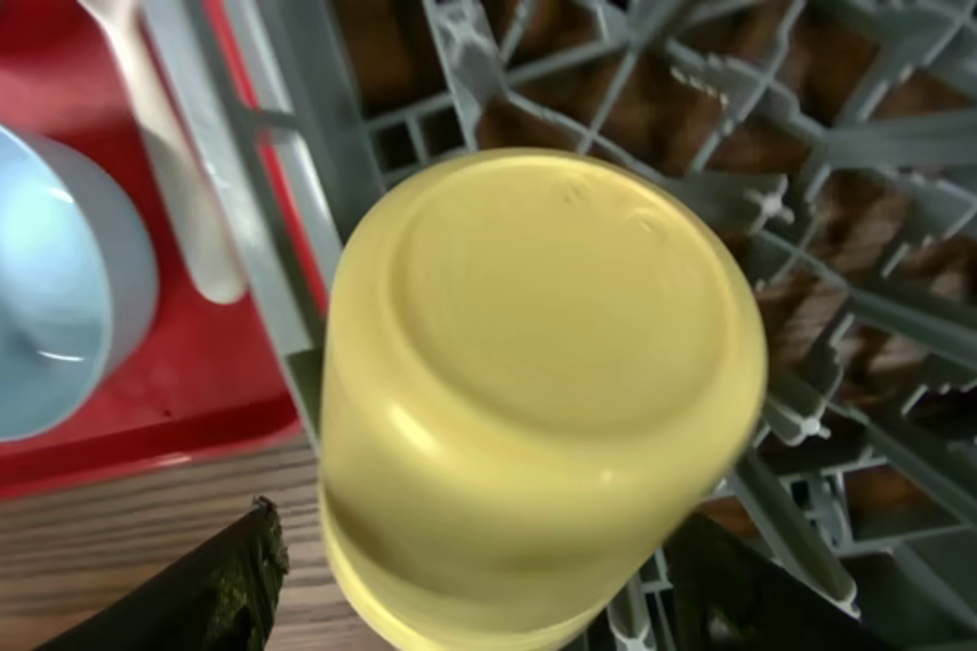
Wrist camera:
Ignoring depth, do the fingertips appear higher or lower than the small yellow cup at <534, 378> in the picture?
The fingertips are lower in the picture.
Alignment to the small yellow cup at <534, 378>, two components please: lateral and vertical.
Shift it 0.7 centimetres to the right and 3.5 centimetres up.
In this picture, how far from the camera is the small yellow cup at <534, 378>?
The depth is 7.1 centimetres.
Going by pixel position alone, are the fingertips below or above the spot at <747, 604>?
In the shot, the fingertips are above the spot at <747, 604>.
